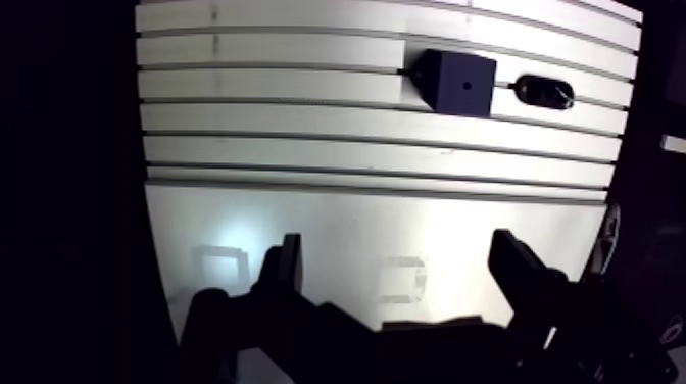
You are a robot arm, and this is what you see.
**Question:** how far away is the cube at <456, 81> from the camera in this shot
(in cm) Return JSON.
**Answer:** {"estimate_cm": 44.6}

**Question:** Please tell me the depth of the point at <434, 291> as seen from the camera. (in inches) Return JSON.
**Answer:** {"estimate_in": 25.7}

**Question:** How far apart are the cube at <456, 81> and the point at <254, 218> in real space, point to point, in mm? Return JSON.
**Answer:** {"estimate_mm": 350}

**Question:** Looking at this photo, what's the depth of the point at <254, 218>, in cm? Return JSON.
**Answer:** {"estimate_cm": 59.0}

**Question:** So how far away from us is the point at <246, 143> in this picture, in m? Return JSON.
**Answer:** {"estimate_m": 0.553}

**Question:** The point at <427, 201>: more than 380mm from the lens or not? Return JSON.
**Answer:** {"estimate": true}

